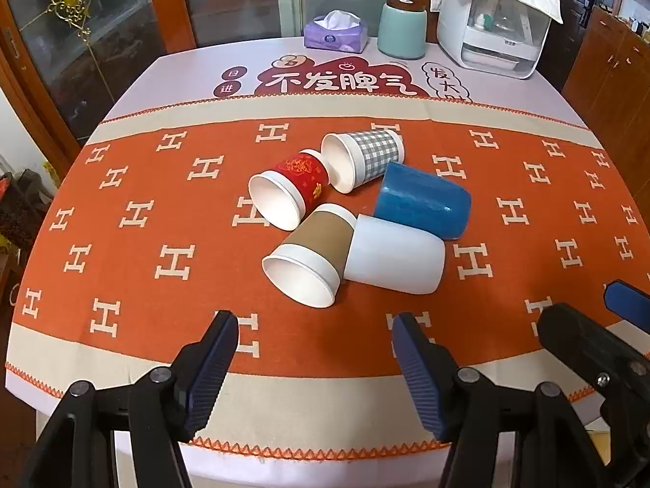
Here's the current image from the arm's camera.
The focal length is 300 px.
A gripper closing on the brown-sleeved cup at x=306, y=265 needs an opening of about 0.062 m.
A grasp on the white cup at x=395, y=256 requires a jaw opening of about 0.062 m.
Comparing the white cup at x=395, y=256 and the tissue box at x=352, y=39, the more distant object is the tissue box.
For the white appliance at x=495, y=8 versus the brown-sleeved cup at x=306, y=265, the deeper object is the white appliance.
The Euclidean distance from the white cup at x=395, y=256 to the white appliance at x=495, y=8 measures 0.652 m.
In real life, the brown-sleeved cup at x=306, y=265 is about 0.096 m long.
